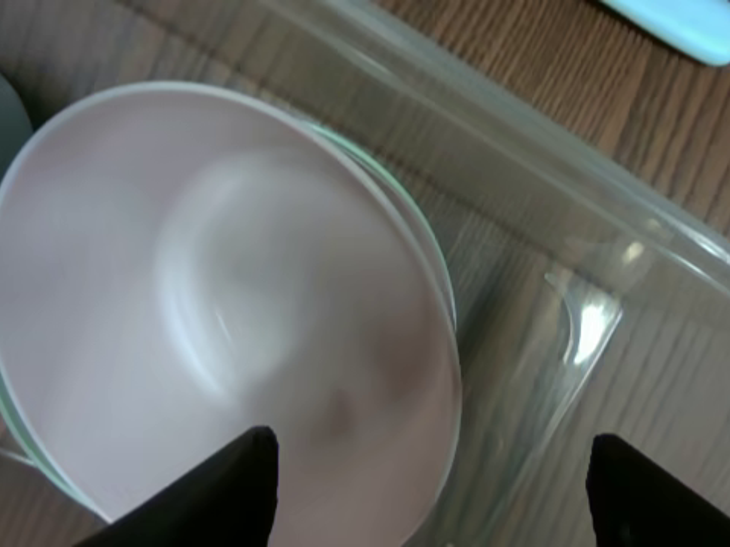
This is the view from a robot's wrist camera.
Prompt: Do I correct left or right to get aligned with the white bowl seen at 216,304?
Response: Left

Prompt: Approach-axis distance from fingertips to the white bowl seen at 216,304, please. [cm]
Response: Around 7.5 centimeters

